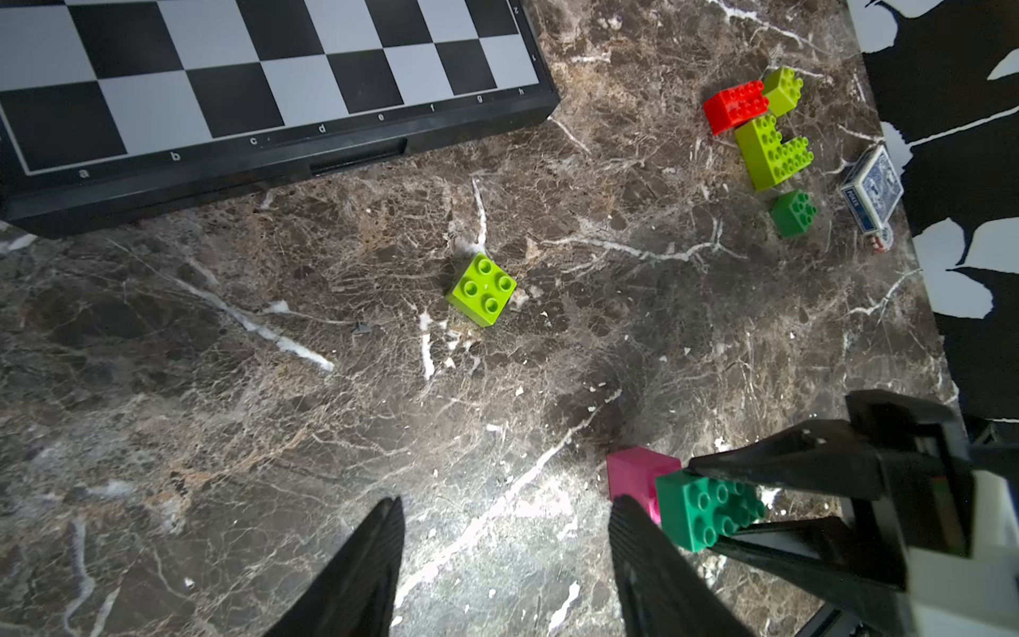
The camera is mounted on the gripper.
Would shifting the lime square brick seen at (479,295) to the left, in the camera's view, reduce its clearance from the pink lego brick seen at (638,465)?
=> no
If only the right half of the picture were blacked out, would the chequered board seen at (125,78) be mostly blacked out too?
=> no
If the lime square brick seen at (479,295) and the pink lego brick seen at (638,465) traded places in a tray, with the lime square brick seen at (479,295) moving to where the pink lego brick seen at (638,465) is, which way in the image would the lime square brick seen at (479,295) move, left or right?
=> right
